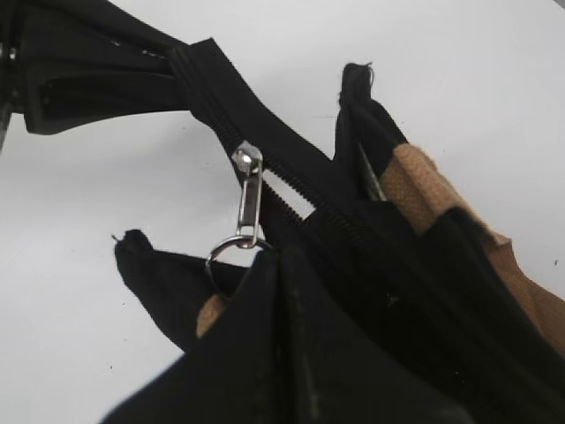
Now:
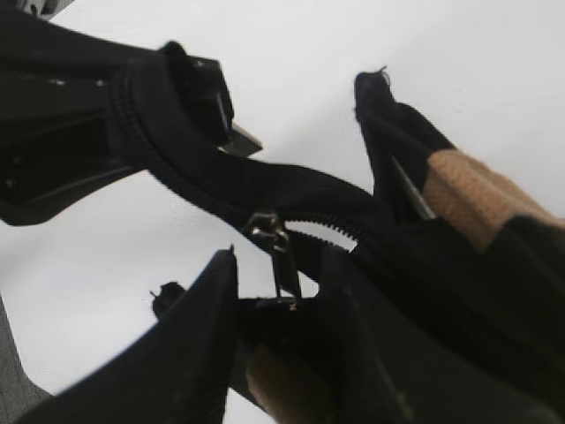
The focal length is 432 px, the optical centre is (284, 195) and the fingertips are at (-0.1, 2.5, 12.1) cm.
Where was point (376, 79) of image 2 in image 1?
[362, 72]
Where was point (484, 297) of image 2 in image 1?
[420, 267]
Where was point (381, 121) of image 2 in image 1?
[361, 110]
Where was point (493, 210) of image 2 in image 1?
[439, 198]
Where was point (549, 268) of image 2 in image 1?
[473, 251]
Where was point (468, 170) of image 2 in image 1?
[424, 164]
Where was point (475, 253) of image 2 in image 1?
[414, 235]
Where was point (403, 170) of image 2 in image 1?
[366, 157]
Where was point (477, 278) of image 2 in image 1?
[415, 253]
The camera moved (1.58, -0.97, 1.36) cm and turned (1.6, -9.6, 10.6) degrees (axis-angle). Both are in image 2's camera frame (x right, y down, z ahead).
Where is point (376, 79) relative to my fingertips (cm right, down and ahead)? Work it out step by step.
In image 1: (362, 72)
Lens distortion: small
With the camera's turn undone = (362, 72) rotated by (-1.6, 9.6, -10.6) degrees = (414, 61)
Disparity in x = 414 - 376 = 38 px
Pixels from centre = 414 - 284 = 130 px
Depth = (focal length * move right - pixels from centre * move ahead) / disparity = (432 * 1.58 - 130 * 1.36) / 38 = (682.56 - 176.8) / 38 = 505.76 / 38 = 13.3 cm
Right of the camera = (x - centre x) * depth / focal length = (376 - 284) * 13.3 / 432 = 2.8 cm
Down from the camera = (y - centre y) * depth / focal length = (79 - 195) * 13.3 / 432 = -3.6 cm
From the fingertips = (right, down, depth) - fingertips = (2.8, -3.6, 13.3) - (-0.1, 2.5, 12.1) = (2.9, -6.1, 1.2) cm
Would the fingertips close on that exact spot? no
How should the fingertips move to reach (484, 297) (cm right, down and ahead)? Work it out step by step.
In image 1: (420, 267)
Lens distortion: small
With the camera's turn undone = (420, 267) rotated by (-1.6, 9.6, -10.6) degrees = (519, 250)
Disparity in y = 250 - 297 = -47 px
Pixels from centre = 250 - 195 = 55 px
Depth = (focal length * move down - pixels from centre * move ahead) / disparity = (432 * (-0.97) - 55 * 1.36) / (-47) = (-419.04 - 74.8) / (-47) = -493.84 / (-47) = 10.5 cm
Right of the camera = (x - centre x) * depth / focal length = (484 - 284) * 10.5 / 432 = 4.9 cm
Down from the camera = (y - centre y) * depth / focal length = (297 - 195) * 10.5 / 432 = 2.5 cm
From the fingertips = (right, down, depth) - fingertips = (4.9, 2.5, 10.5) - (-0.1, 2.5, 12.1) = (5.0, 0.0, -1.6) cm
Would the fingertips close on that exact spot? maybe
